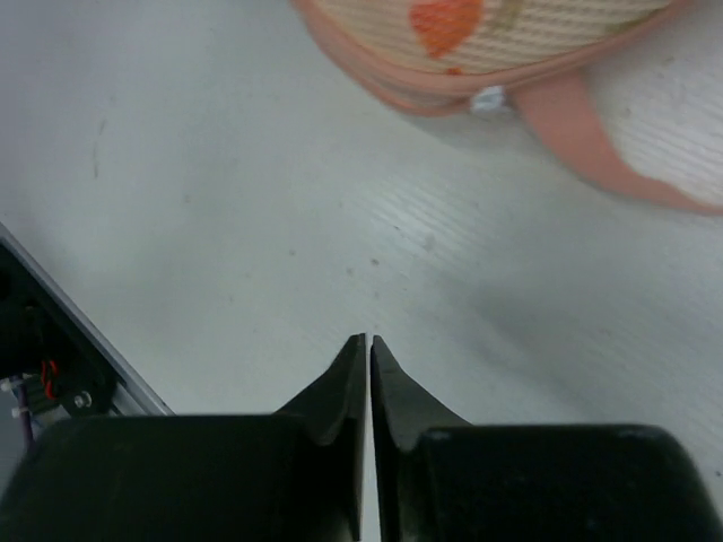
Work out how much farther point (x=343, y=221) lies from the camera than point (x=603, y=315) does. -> 2.0 in
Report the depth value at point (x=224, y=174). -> 10.0 in
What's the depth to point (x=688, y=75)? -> 5.6 in
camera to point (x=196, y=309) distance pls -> 11.3 in
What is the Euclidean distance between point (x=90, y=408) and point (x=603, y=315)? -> 14.6 in
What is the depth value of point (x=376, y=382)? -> 4.0 in
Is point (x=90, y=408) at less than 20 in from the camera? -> yes
